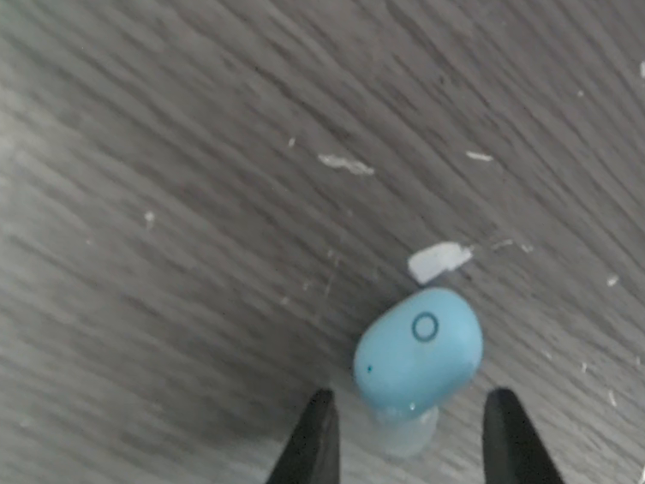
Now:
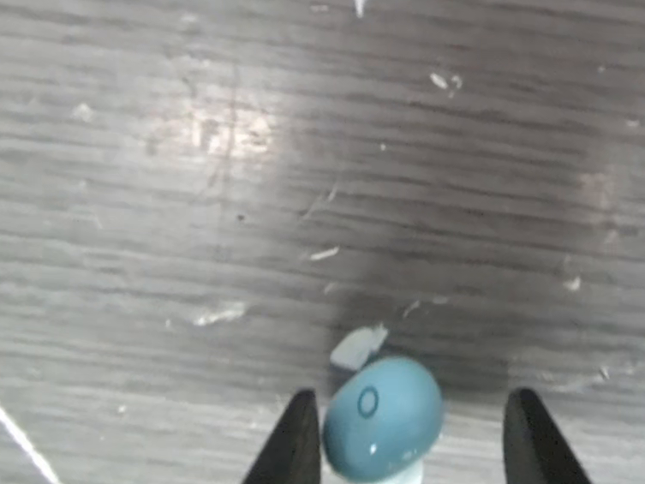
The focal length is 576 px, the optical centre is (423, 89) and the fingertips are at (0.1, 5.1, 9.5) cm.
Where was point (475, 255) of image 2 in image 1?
[573, 222]
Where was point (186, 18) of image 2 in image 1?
out of view
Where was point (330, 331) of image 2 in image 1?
[428, 233]
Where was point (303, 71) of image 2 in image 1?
out of view
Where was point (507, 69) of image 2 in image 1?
out of view
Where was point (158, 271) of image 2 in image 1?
[327, 83]
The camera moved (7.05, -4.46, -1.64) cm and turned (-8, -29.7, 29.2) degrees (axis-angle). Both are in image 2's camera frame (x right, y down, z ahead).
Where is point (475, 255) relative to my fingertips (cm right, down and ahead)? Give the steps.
Same point in image 1: (573, 222)
Lens distortion: small
Without the rotation = (573, 222) rotated by (8, 29.7, -29.2) degrees = (1013, -41)
Disparity in x = 1013 − 475 = 538 px
Pixels from centre = 1013 − 423 = 590 px
Depth = (focal length × move right − pixels from centre × move ahead) / disparity = (576 × 7.05 − 590 × (-1.64)) / 538 = (4060.8 − (-967.6)) / 538 = 5028.4 / 538 = 9.3 cm
Right of the camera ≈ 0.8 cm
Down from the camera ≈ 2.5 cm
From the fingertips = (right, down, depth) − fingertips = (0.8, 2.5, 9.3) − (0.1, 5.1, 9.5) = (0.7, -2.6, -0.2) cm
Would closing now pinch that exact spot? no
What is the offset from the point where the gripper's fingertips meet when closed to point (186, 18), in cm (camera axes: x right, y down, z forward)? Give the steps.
Same point in image 1: out of view, so can't triangulate
Depth by eye ≈ 8.3 cm
Right of the camera = (x − centre x) × depth / focal length = (186 − 423) × 8.3 / 576 = -3.4 cm
Down from the camera = (y − centre y) × depth / focal length = (18 − 89) × 8.3 / 576 = -1.0 cm
From the fingertips = (right, down, depth) − fingertips = (-3.4, -1.0, 8.3) − (0.1, 5.1, 9.5) = (-3.5, -6.1, -1.2) cm
Would closing now pinch that exact spot? no
